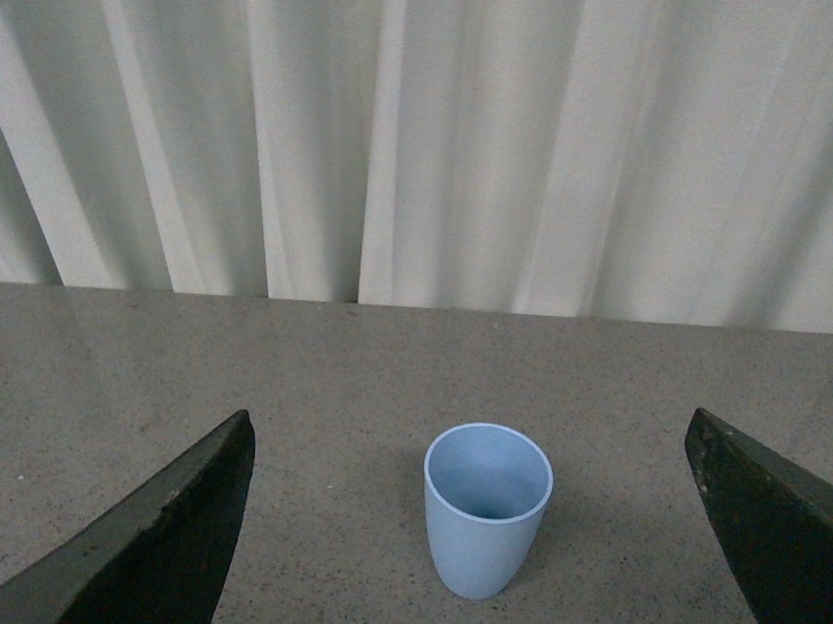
Compared with the jaws, the blue cup at 490,481 is off to the right.
Ignoring sideways offset, the blue cup at 490,481 is ahead of the fingertips along the gripper's pointing direction by 0.190 m.
